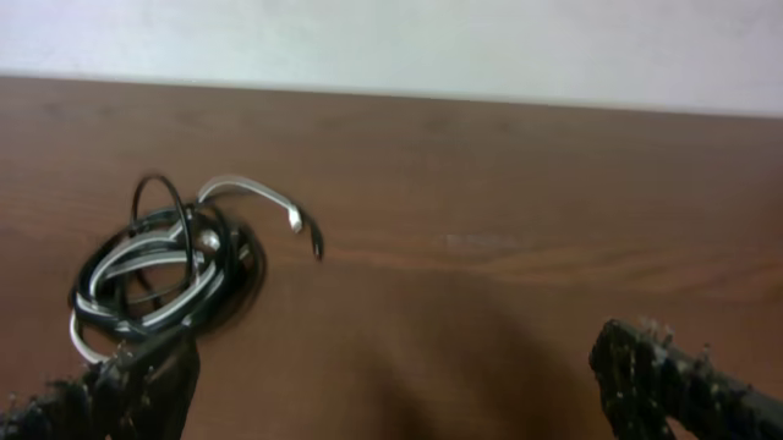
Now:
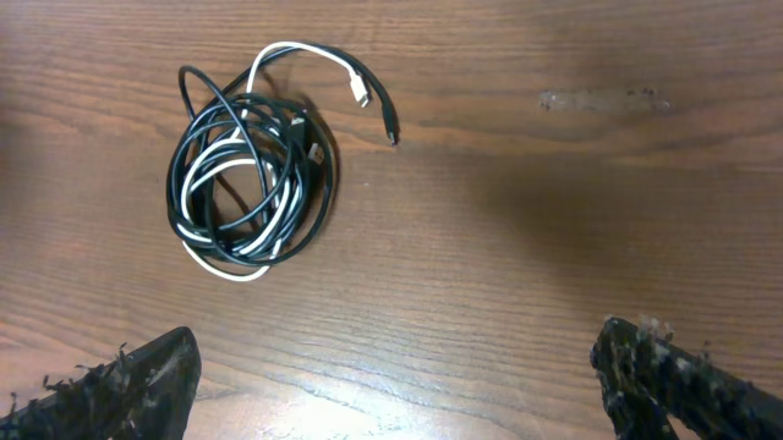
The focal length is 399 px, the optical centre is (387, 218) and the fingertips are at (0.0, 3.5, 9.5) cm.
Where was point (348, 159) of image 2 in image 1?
[274, 270]
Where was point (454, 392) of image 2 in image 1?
out of view
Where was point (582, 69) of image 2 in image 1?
[470, 221]
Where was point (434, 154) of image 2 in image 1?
[353, 268]
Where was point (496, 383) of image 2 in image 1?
out of view
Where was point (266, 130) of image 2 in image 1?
[204, 235]
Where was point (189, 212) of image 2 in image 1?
[96, 289]
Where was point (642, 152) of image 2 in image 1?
[517, 272]
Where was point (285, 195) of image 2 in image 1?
[208, 275]
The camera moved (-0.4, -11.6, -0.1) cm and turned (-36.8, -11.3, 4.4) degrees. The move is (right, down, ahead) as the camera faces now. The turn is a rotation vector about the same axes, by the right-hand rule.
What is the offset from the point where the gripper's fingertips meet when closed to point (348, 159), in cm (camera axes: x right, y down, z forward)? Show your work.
Match in image 1: (274, 270)
Lens distortion: small
Corrected for the turn = (274, 270) rotated by (36.8, 11.3, -4.4) degrees = (343, 3)
Parallax in y = 3 - 159 = -156 px
Pixels from centre = 3 - 218 = -215 px
Depth = (focal length * move down - pixels from centre * move ahead) / parallax = (399 * (-11.6) - (-215) * (-0.1)) / (-156) = (-4628.4 - 21.5) / (-156) = -4649.9 / (-156) = 29.8 cm
Right of the camera = (x - centre x) * depth / focal length = (348 - 387) * 29.8 / 399 = -2.9 cm
Down from the camera = (y - centre y) * depth / focal length = (159 - 218) * 29.8 / 399 = -4.4 cm
Offset = (right, down, depth) - fingertips = (-2.9, -4.4, 29.8) - (0.0, 3.5, 9.5) = (-2.9, -7.9, 20.3) cm
Between the fingers? no
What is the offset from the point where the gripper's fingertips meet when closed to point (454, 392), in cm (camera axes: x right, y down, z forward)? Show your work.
Match in image 1: out of view, so can't triangulate
Estimated depth: about 24.5 cm
Right of the camera = (x - centre x) * depth / focal length = (454 - 387) * 24.5 / 399 = 4.1 cm
Down from the camera = (y - centre y) * depth / focal length = (392 - 218) * 24.5 / 399 = 10.7 cm
Offset = (right, down, depth) - fingertips = (4.1, 10.7, 24.5) - (0.0, 3.5, 9.5) = (4.1, 7.2, 15.0) cm
Between the fingers? no
